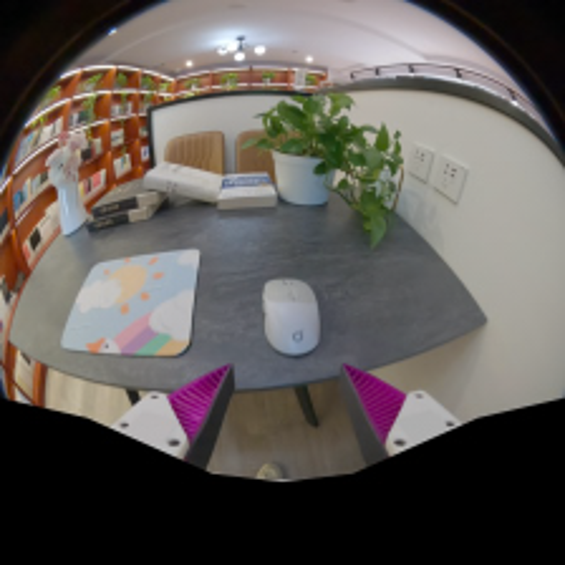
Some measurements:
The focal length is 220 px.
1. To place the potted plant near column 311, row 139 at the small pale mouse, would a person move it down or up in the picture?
down
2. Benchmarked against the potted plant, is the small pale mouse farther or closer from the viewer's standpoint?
closer
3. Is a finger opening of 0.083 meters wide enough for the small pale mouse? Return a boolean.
True
